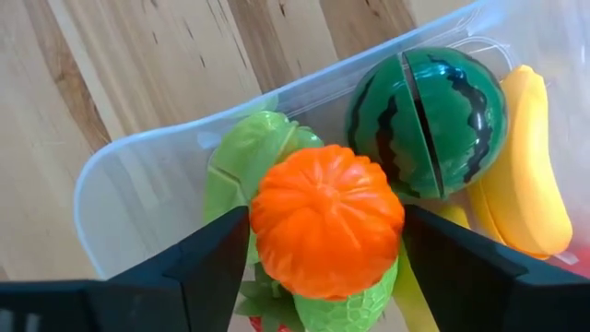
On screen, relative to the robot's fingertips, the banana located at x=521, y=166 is higher.
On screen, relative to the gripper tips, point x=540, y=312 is lower.
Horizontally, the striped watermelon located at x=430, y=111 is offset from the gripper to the right.
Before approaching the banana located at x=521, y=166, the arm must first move 8.6 cm right and 1.1 cm up.
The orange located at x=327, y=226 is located 2.1 cm from the end effector's fingertips.
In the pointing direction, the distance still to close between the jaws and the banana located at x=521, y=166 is 2.5 cm.
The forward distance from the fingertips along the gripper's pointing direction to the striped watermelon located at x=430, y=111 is 0.7 cm.
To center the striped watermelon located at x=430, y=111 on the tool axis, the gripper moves 3.5 cm right and 3.8 cm up.
